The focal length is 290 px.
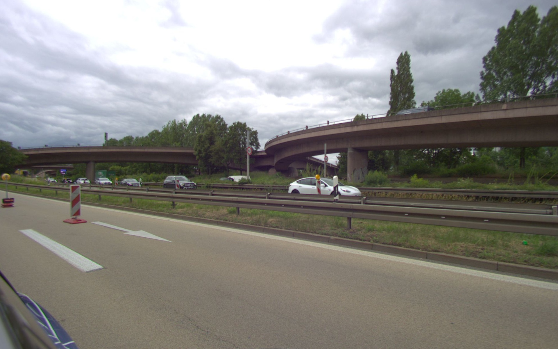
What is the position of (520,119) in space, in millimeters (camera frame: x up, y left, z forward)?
(4201, -19699, 23227)

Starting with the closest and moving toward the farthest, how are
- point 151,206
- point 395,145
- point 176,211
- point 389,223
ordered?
point 389,223
point 176,211
point 151,206
point 395,145

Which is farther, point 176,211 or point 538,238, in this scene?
point 176,211

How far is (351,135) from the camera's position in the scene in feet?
121

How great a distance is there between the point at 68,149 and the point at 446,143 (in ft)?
244

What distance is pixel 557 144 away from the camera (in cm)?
2431

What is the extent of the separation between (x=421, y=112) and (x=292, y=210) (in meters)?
25.2

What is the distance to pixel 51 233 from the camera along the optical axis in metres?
7.96

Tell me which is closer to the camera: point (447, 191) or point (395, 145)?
point (447, 191)

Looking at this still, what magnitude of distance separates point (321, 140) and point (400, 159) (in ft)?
52.6

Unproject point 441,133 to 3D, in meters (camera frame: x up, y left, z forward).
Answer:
(3.90, -16.57, 28.75)

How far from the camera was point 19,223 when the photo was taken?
994cm

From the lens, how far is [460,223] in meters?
5.20

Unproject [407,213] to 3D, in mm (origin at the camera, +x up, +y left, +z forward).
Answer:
(-785, -2706, 5893)

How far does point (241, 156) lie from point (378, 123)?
30.5 meters

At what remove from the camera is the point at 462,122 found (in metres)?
25.9

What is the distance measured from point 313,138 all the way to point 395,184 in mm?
26064

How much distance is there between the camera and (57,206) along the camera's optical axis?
52.3 ft

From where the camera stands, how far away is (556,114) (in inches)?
842

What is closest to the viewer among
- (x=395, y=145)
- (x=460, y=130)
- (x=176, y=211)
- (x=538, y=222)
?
(x=538, y=222)

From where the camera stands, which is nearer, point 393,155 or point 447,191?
point 447,191

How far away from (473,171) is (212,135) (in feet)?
166

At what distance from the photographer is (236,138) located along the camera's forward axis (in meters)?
55.6
